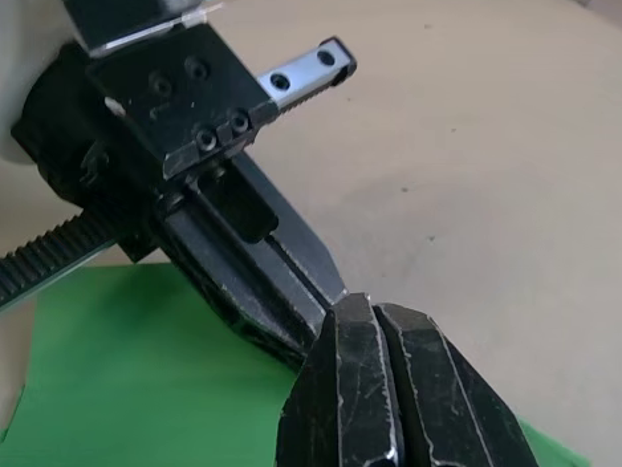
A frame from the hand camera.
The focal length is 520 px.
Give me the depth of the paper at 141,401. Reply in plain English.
The image puts the paper at 141,401 at a depth of 0.145m.
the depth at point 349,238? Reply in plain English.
Measured from the camera, point 349,238 is 0.189m away.
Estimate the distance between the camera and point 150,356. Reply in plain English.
The distance between the lens and point 150,356 is 0.154m.
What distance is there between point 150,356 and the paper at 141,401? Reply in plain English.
The distance of point 150,356 from the paper at 141,401 is about 0.014m.
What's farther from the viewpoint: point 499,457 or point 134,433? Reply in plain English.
Between point 499,457 and point 134,433, the one lying at greater depth is point 134,433.
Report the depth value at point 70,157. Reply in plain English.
The camera is separated from point 70,157 by 0.136m.
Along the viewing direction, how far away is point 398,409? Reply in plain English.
The distance from the camera to point 398,409 is 0.065m.
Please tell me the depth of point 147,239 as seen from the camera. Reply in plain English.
Point 147,239 is at a depth of 0.148m.
